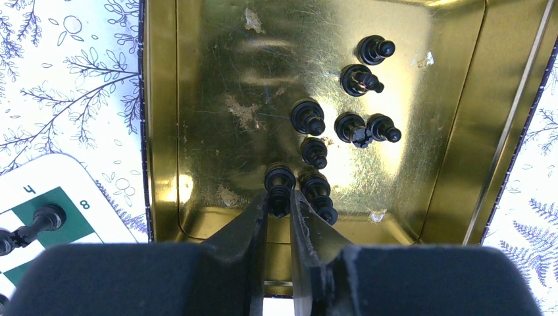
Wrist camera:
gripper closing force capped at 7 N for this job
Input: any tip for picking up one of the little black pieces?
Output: grip gently, avoid knocking its neighbours
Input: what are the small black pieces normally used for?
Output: playing chess
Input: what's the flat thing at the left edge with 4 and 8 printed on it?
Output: It's a white and green board with rounded corners.
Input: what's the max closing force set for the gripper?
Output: 7 N
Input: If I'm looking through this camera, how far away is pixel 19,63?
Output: Approximately 16cm
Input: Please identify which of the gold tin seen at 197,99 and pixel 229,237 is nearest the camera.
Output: Pixel 229,237
